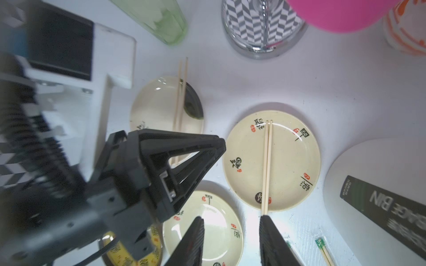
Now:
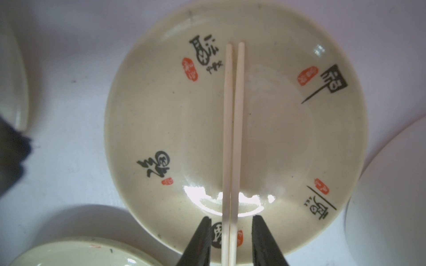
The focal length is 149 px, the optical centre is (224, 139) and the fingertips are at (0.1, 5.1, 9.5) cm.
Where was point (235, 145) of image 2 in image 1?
[268, 155]
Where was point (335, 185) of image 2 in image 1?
[312, 175]
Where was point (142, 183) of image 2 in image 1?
[230, 169]
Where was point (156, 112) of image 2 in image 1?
[239, 142]
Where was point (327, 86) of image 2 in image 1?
[303, 135]
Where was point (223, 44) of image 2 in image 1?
[265, 121]
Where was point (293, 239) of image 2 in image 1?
[294, 200]
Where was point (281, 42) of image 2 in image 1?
[285, 120]
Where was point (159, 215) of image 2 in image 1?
[236, 184]
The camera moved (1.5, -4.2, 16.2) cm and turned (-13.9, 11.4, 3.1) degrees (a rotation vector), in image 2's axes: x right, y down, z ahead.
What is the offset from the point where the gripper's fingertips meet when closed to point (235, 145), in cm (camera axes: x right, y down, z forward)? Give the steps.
Match in image 1: (268, 155)
Lens distortion: small
Corrected for the turn = (268, 155) rotated by (13.9, -11.4, -3.1) degrees = (237, 117)
Shift in y = 117 − 145 = -28 px
Pixels from centre = 117 − 139 = -22 px
Depth = (focal length × move down − pixels from centre × move ahead) / shift = (149 × (-4.2) − (-22) × 16.2) / (-28) = (-625.8 − (-356.4)) / (-28) = -269.4 / (-28) = 9.6 cm
Right of the camera = (x − centre x) × depth / focal length = (235 − 224) × 9.6 / 149 = 0.7 cm
Down from the camera = (y − centre y) × depth / focal length = (145 − 139) × 9.6 / 149 = 0.4 cm
From the fingertips = (right, down, depth) − fingertips = (0.7, 0.4, 9.6) − (0.1, 5.1, 9.5) = (0.6, -4.7, 0.1) cm
Would the fingertips close on that exact spot? no
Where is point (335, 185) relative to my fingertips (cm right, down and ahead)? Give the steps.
Match in image 1: (312, 175)
Lens distortion: small
Corrected for the turn = (312, 175) rotated by (13.9, -11.4, -3.1) degrees = (275, 133)
Shift in x = 275 − 335 = -60 px
Pixels from centre = 275 − 224 = 51 px
Depth = (focal length × move right − pixels from centre × move ahead) / shift = (149 × 1.5 − 51 × 16.2) / (-60) = (223.5 − 826.2) / (-60) = -602.7 / (-60) = 10.0 cm
Right of the camera ≈ 7.4 cm
Down from the camera ≈ 2.9 cm
From the fingertips = (right, down, depth) − fingertips = (7.4, 2.9, 10.0) − (0.1, 5.1, 9.5) = (7.3, -2.2, 0.5) cm
Would the fingertips close on that exact spot? no
